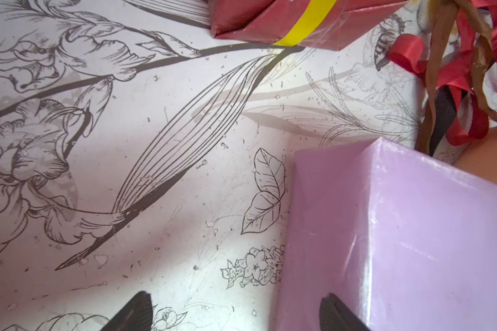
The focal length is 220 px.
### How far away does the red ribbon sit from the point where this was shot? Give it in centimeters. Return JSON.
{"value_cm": 25.2}

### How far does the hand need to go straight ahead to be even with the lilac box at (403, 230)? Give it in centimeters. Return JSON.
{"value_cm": 3.1}

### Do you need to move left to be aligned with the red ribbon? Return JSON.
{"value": false}

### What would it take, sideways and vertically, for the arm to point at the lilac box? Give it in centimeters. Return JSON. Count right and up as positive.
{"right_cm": 8.7, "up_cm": 1.3}

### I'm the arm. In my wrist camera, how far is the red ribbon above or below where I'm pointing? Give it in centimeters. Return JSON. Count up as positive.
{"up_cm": 8.0}

